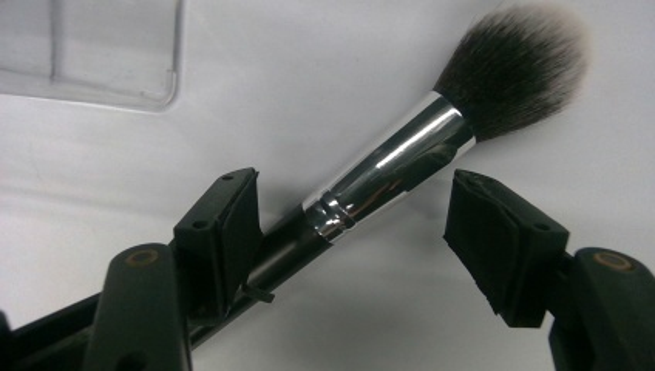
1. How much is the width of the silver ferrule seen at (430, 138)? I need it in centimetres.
1.6 cm
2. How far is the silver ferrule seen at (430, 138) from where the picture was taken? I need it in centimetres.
9.3 cm
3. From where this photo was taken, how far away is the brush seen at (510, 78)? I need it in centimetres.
8.4 cm
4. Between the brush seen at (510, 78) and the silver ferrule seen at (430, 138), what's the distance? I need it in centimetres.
2.4 cm
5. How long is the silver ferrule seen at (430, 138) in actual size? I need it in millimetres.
51 mm
